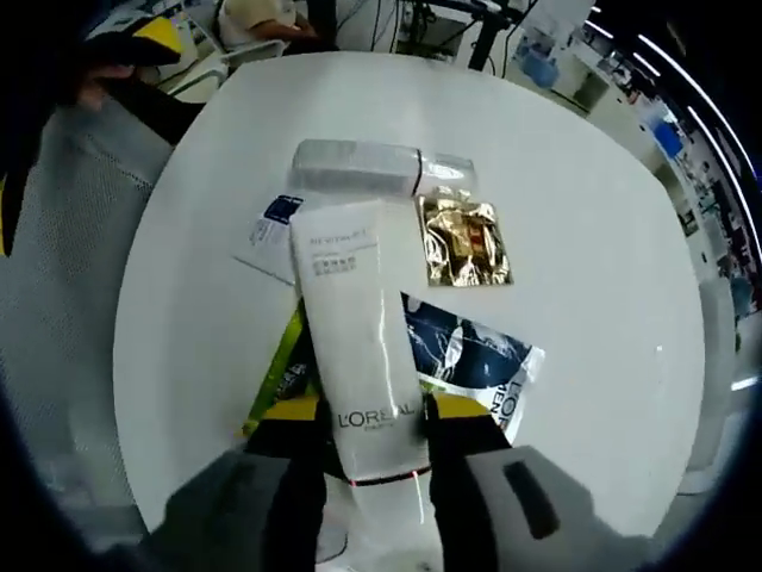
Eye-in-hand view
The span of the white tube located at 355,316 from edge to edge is 4.5 cm.
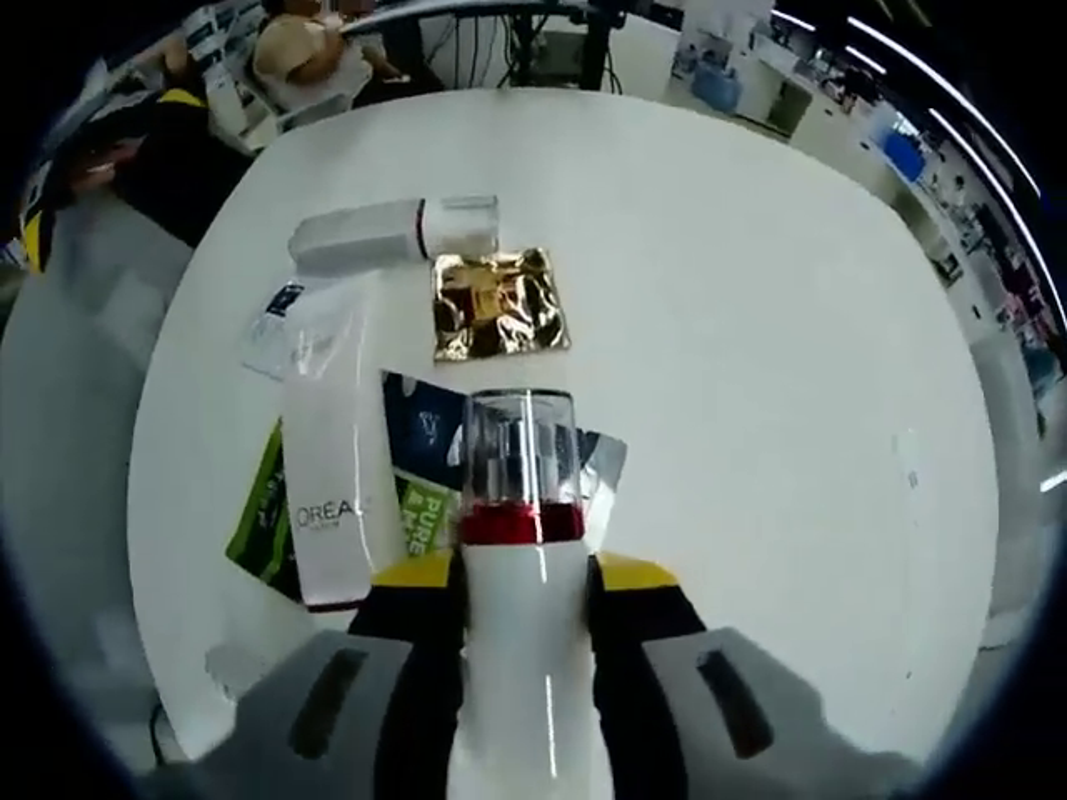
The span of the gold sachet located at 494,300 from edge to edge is 6.3 cm.
